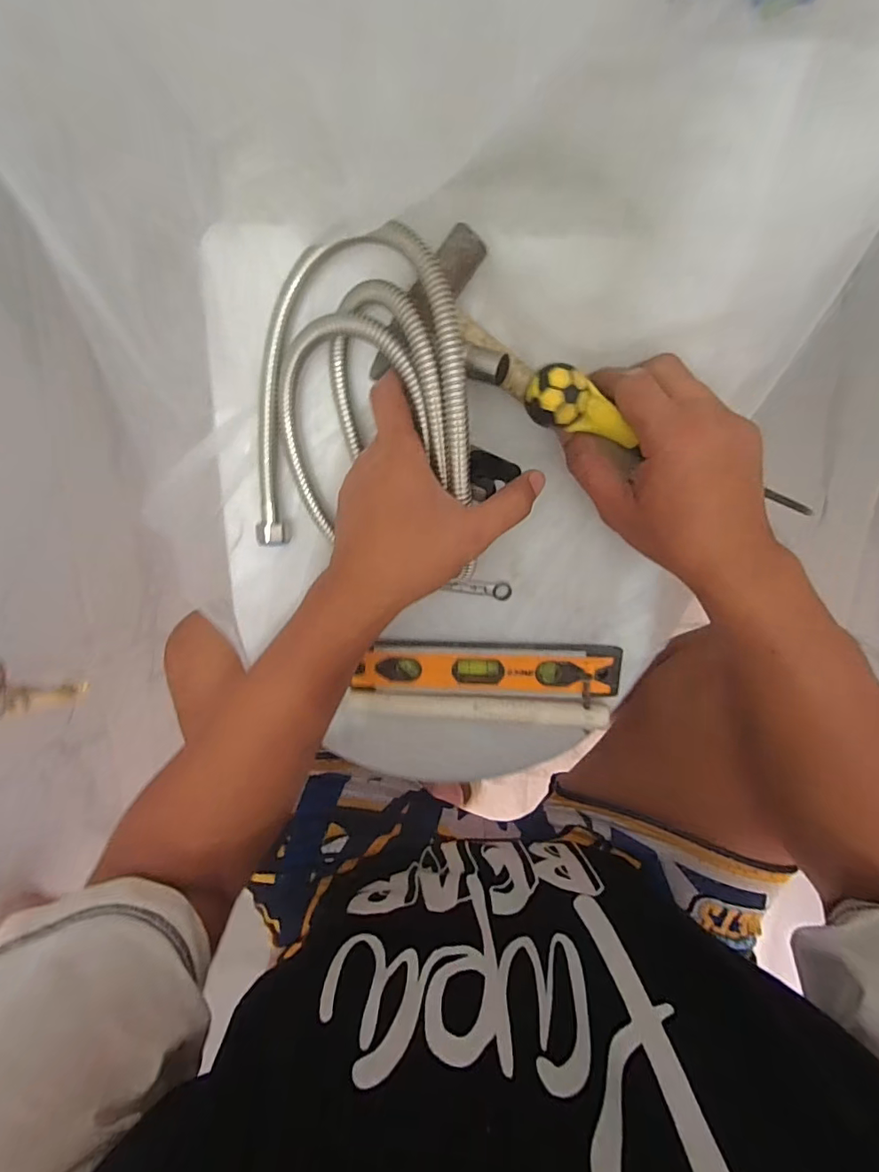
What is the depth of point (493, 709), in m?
0.397
